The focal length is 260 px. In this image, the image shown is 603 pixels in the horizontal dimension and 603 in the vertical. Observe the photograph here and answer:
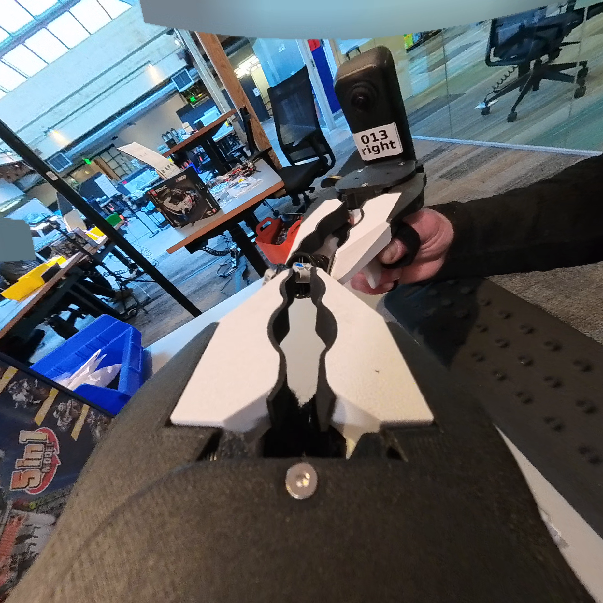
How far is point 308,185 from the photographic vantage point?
195.6cm

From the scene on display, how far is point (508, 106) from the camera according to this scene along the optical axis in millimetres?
2205

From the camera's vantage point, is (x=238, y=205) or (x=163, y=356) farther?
(x=238, y=205)

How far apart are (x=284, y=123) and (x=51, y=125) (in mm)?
5713

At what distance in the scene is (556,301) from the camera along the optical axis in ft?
3.248

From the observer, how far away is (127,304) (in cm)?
307.4

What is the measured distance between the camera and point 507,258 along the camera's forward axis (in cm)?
28.2

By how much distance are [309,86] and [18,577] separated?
7.692 ft

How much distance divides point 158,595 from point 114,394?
17.04 inches

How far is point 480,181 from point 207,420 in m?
2.192

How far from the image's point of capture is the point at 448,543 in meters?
0.042

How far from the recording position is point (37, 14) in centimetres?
404.9

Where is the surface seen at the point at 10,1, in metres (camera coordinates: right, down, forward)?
(-4.255, -4.395, 3.802)

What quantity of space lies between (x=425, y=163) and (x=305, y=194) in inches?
42.09

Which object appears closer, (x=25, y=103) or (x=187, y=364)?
(x=187, y=364)

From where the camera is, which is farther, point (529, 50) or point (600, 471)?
point (529, 50)

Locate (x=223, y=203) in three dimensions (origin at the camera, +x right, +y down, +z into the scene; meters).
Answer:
(-0.473, -0.594, 1.578)

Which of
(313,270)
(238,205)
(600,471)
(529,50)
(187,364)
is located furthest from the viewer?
(529,50)

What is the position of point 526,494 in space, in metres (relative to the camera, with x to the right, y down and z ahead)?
(0.043, 0.037, 0.051)

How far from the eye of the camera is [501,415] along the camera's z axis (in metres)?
0.199

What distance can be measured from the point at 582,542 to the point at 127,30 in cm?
759.7

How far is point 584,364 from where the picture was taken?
0.629ft

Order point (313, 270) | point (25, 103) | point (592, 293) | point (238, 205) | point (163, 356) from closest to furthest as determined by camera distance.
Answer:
point (313, 270), point (163, 356), point (592, 293), point (238, 205), point (25, 103)
